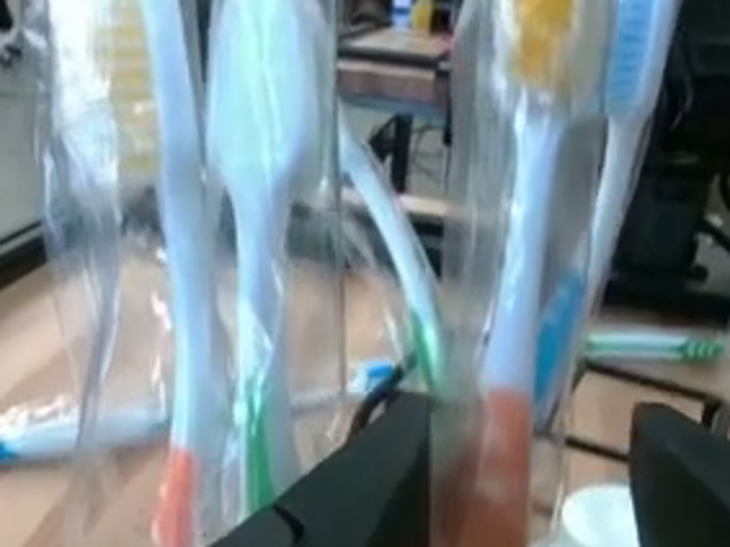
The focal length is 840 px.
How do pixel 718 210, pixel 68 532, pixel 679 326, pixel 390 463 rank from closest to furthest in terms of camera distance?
pixel 390 463, pixel 68 532, pixel 679 326, pixel 718 210

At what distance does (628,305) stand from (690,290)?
0.038m

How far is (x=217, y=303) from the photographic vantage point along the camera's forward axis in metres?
0.117

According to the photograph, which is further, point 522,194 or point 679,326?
point 679,326

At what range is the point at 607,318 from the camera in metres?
0.484

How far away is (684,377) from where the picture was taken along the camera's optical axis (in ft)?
1.392

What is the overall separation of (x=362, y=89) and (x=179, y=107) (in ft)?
4.641

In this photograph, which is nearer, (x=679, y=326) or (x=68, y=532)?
(x=68, y=532)

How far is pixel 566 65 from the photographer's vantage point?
9.9 centimetres

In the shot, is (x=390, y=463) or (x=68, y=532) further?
(x=68, y=532)

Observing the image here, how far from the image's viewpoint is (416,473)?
8.6 centimetres

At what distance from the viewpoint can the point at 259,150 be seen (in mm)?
113

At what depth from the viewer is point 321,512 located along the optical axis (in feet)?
0.243

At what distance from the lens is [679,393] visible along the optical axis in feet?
1.327

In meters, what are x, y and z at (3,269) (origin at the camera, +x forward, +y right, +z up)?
(0.460, -0.187, 0.001)

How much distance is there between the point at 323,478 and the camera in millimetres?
81

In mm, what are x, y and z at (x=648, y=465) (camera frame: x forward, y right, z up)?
(93, 33, -22)

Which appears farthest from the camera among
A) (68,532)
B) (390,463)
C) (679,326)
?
(679,326)

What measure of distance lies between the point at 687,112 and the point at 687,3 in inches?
2.63

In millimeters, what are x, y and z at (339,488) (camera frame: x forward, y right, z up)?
(79, -2, -20)

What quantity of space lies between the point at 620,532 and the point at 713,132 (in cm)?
38.4
